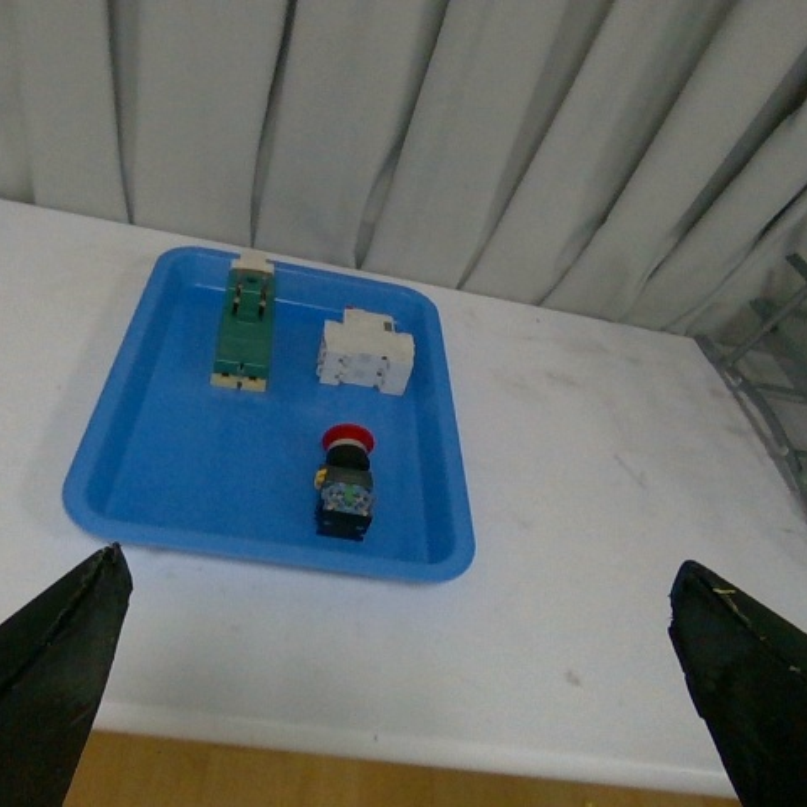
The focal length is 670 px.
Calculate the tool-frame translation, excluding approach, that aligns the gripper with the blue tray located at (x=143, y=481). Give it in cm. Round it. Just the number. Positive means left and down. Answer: [13, 20]
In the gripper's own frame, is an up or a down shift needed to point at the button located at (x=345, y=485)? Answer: down
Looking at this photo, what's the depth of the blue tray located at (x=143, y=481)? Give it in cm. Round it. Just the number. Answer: 45
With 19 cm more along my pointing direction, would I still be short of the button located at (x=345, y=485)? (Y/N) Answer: Y
